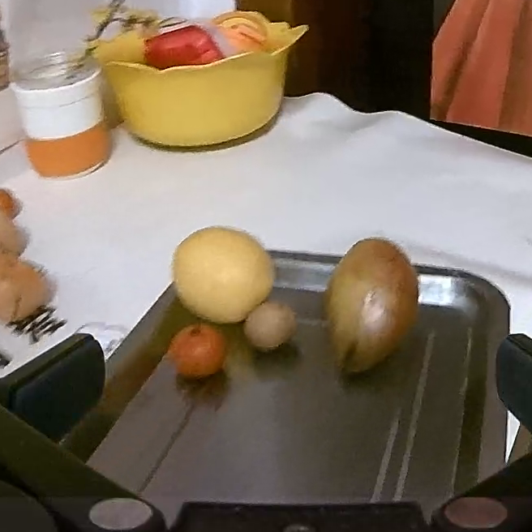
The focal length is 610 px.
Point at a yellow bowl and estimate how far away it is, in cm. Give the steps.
Pixel: (222, 100)
Edge pixels: (112, 92), (284, 82)
Apparent size = sqrt((284 - 112)^2 + (92 - 82)^2) = 172 px
Real size: about 16.6 cm
Distance from the camera = focal length * real size / apparent size = 610 * 16.6 / 172 = 58.9 cm
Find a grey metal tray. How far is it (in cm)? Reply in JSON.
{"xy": [281, 430], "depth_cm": 27.9}
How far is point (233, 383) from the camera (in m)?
0.310
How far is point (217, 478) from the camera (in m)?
0.253
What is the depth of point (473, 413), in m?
0.271
